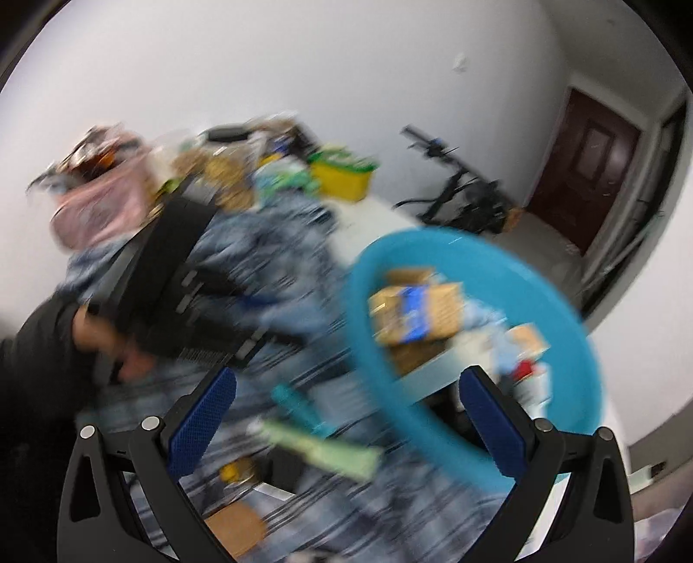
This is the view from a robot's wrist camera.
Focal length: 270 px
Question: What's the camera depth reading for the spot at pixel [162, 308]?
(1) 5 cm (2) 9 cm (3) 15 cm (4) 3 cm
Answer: 3

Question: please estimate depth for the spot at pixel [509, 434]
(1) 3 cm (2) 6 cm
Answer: 2

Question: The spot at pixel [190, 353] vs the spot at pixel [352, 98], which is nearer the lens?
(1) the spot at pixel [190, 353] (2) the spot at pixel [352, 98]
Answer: 1

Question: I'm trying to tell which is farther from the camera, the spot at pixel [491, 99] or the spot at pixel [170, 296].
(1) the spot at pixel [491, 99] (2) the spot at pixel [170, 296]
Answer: 1

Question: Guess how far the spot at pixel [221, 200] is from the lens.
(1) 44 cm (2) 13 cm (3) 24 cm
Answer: 1

